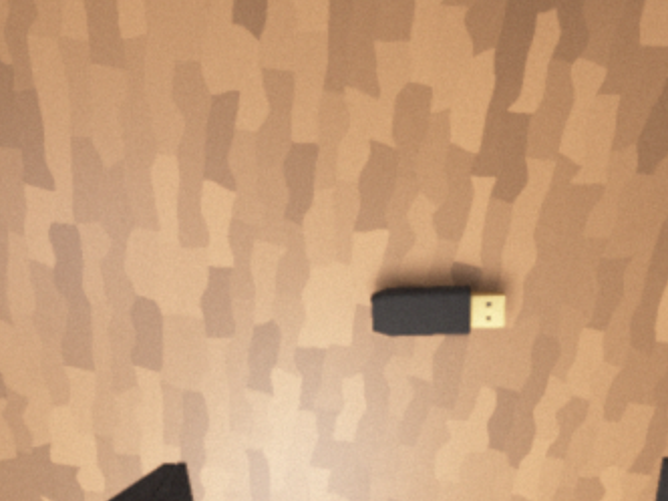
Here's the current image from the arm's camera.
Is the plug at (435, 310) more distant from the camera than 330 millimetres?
No
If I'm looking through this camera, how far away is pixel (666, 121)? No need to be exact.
About 174 millimetres
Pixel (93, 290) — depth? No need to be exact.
About 220 millimetres
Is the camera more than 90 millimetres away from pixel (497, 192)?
Yes
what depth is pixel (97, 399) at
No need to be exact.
About 233 millimetres
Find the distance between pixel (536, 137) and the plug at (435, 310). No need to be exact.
About 66 millimetres
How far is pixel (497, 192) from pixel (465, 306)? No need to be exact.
About 40 millimetres
